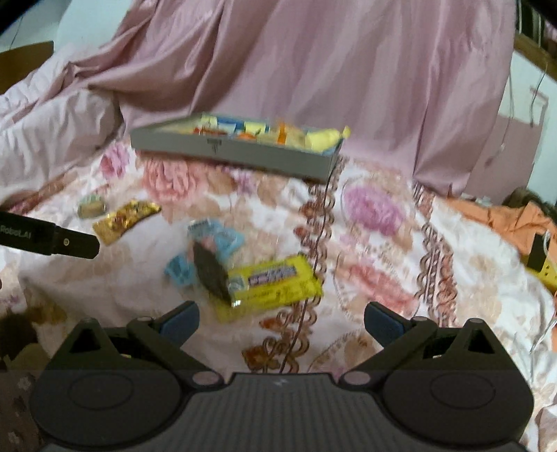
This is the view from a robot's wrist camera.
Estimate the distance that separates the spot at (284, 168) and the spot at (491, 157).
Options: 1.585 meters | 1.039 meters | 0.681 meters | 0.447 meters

0.681 meters

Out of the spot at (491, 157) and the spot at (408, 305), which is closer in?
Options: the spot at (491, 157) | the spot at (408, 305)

the spot at (408, 305)

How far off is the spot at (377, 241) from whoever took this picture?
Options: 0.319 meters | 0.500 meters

0.319 meters

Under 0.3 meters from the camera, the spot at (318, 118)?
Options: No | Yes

No

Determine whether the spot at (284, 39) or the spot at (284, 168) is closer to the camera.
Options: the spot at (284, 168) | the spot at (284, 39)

the spot at (284, 168)

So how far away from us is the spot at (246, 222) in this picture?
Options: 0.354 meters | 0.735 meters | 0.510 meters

0.354 meters

